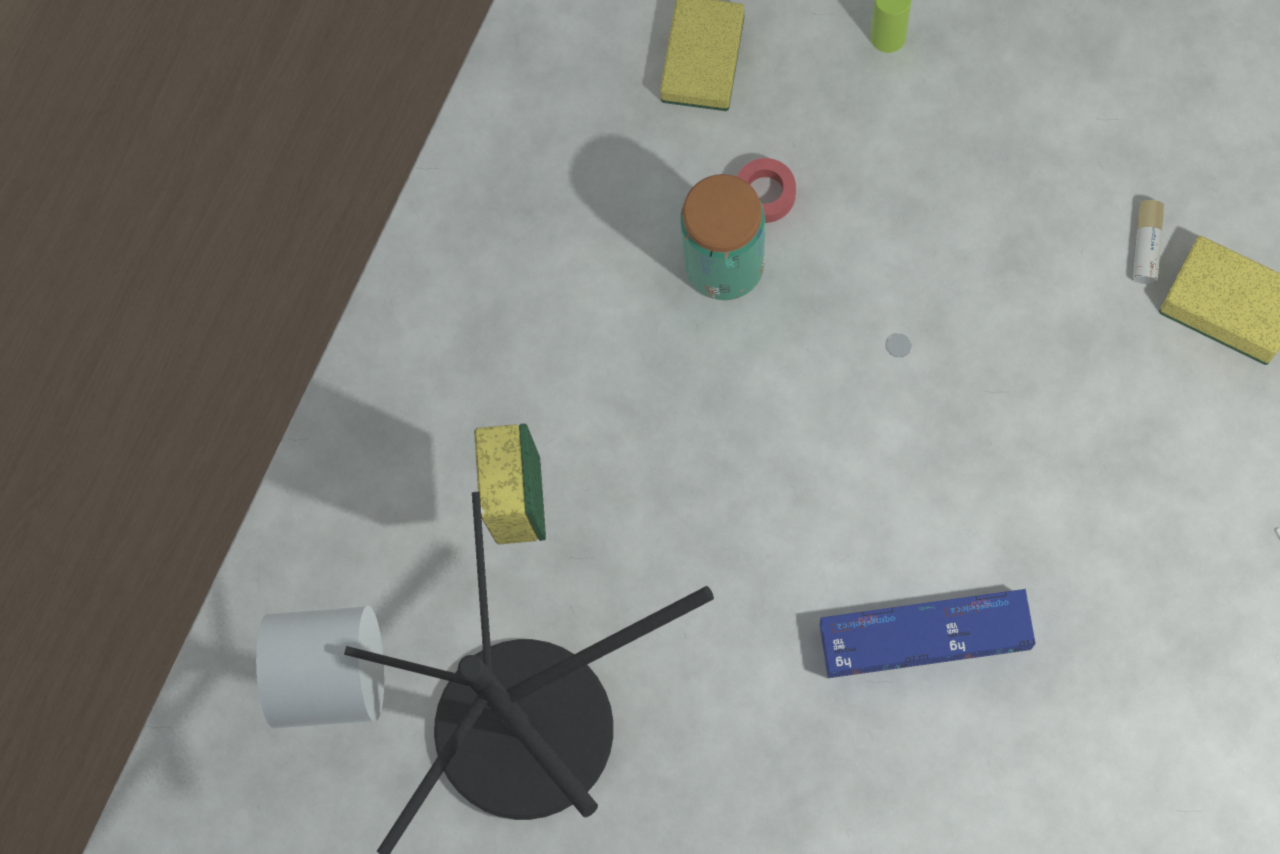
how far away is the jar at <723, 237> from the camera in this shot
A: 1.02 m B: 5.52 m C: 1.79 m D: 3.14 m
C
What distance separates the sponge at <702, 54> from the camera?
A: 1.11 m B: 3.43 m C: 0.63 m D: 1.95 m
D
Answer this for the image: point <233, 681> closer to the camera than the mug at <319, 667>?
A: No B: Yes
A
